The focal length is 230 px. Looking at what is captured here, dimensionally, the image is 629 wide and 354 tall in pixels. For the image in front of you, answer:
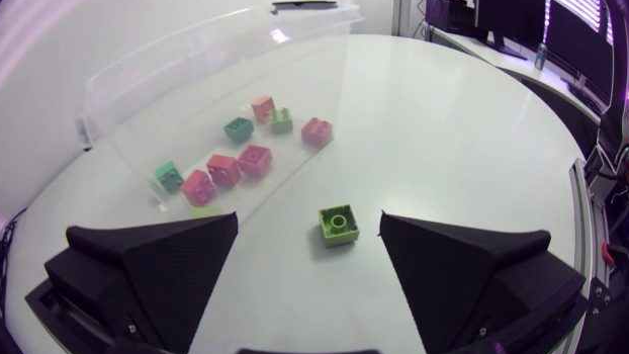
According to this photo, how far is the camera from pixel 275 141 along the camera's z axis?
215mm

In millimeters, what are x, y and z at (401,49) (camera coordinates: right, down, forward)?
(296, -420, 638)

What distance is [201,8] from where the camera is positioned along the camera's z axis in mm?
426

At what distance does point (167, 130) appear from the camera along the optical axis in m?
0.109

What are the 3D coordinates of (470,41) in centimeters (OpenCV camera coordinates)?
(85.6, -70.3, 86.1)

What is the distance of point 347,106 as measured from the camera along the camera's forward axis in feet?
1.255

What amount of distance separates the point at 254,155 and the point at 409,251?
0.510 ft

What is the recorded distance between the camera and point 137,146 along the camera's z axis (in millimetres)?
96

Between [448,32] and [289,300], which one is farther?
[448,32]

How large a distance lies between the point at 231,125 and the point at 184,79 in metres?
0.062

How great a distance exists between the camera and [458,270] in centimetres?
5.3

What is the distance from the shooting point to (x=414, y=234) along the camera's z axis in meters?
0.077

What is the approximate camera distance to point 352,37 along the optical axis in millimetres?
727

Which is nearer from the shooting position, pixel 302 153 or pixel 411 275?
pixel 411 275

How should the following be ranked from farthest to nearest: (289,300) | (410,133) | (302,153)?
(410,133) > (302,153) > (289,300)

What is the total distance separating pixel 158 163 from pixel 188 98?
0.044 meters

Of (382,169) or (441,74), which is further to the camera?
(441,74)

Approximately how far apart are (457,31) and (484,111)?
3.231 ft

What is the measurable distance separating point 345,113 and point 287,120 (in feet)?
0.587

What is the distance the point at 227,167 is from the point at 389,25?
1.375 meters

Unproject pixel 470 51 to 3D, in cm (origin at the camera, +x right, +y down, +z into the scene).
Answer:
(70.3, -53.9, 72.7)

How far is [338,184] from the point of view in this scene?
0.266 metres

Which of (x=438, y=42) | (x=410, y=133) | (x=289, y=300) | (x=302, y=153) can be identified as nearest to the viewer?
(x=289, y=300)
